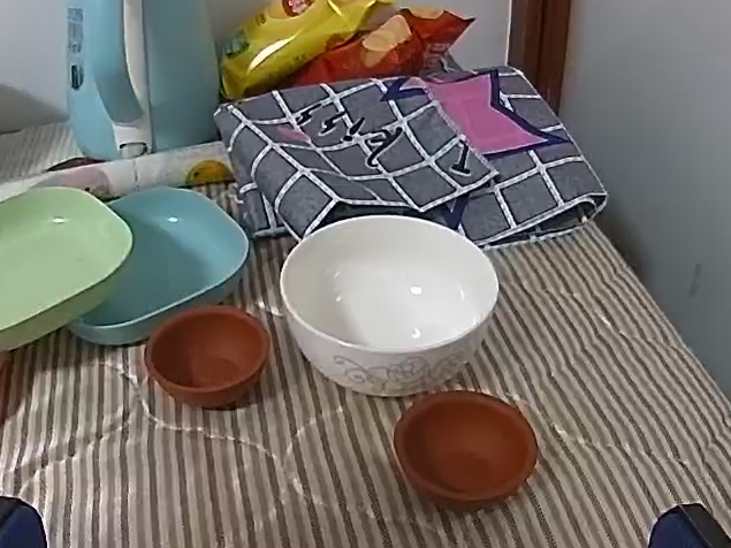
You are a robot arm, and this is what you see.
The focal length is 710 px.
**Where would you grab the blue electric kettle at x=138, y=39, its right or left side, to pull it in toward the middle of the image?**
right

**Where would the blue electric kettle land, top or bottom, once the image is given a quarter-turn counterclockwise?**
bottom

